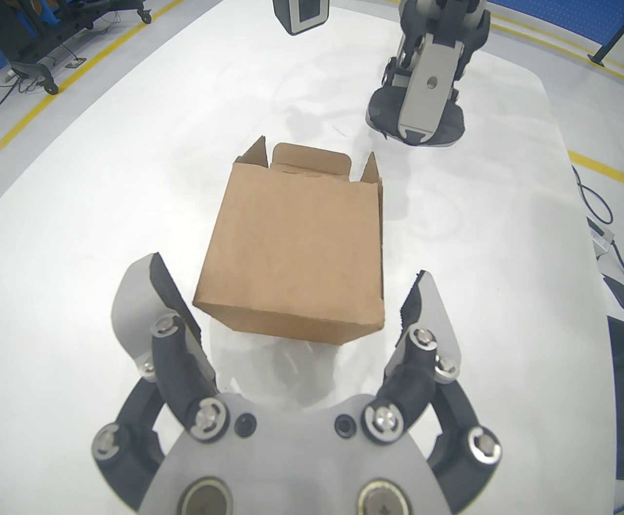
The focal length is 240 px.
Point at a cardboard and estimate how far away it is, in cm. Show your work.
Position in the image: (293, 262)
Edges: (214, 228), (382, 254)
Apparent size = sqrt((382 - 214)**2 + (254 - 228)**2) = 170 px
Real size ~ 8.0 cm
Depth = focal length * real size / apparent size = 240 * 8.0 / 170 = 11.3 cm
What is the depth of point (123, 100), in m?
0.267
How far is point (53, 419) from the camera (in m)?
0.138
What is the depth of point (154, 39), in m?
1.534
